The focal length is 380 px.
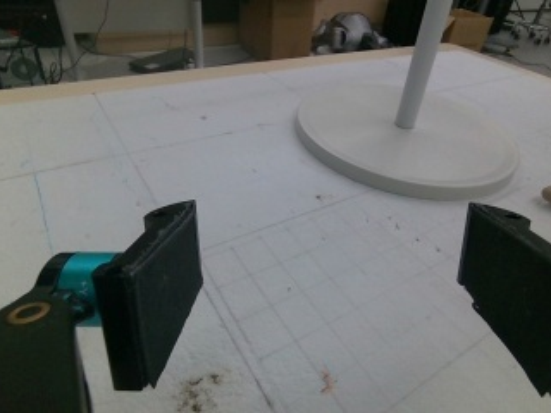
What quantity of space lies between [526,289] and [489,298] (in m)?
0.01

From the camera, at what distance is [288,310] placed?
0.637 feet

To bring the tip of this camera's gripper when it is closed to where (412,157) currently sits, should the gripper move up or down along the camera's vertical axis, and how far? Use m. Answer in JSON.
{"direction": "up", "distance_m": 0.048}

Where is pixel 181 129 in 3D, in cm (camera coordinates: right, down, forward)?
(-8.4, -6.9, 33.9)

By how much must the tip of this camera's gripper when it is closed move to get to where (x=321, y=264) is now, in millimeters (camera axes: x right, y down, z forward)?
(12, 27, 108)

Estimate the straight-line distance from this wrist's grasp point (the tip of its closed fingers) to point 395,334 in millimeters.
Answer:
103

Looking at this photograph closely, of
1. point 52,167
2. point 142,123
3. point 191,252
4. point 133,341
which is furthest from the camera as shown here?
point 142,123

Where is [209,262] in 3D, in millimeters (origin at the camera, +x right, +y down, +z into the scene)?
(-38, 32, 218)

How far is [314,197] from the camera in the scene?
0.27 meters

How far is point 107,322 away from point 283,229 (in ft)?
0.58

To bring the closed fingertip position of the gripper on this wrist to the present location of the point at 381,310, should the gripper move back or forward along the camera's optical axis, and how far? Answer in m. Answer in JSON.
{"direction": "forward", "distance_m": 0.084}

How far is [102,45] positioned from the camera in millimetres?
2160

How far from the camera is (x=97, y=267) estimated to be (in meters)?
0.07

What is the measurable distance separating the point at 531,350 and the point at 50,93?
0.43 metres

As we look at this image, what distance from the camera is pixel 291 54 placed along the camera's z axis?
229.8cm

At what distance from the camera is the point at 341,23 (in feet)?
7.86

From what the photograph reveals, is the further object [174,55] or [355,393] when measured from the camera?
[174,55]

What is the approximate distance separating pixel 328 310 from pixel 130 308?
0.14 m

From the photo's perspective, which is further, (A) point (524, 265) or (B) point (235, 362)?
(B) point (235, 362)

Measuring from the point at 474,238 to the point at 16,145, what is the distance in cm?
33.4

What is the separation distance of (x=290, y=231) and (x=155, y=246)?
0.547 feet

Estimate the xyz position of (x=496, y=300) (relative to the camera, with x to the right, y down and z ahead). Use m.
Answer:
(0.053, 0.023, 0.087)

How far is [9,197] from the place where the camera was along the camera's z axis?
0.830 ft

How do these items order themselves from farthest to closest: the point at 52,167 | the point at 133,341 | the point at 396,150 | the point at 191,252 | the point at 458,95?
the point at 458,95 → the point at 396,150 → the point at 52,167 → the point at 191,252 → the point at 133,341

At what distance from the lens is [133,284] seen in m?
0.07

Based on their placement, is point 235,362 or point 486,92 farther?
point 486,92

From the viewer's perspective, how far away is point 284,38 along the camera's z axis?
222.1cm
